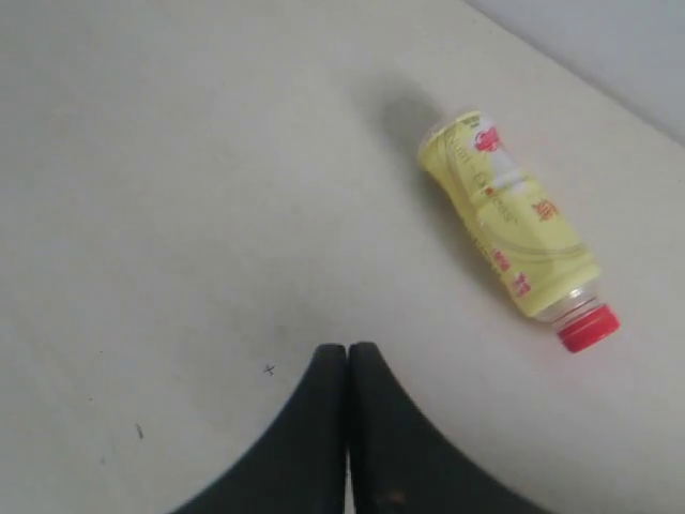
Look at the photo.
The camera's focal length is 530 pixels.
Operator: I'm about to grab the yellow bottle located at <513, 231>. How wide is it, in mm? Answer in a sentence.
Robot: The yellow bottle located at <513, 231> has a width of 65 millimetres.
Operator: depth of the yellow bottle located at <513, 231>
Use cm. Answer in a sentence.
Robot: From where the picture was taken, the yellow bottle located at <513, 231> is about 39.3 centimetres away.
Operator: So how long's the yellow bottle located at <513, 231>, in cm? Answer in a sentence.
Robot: A ruler laid along the yellow bottle located at <513, 231> would read about 19.7 centimetres.
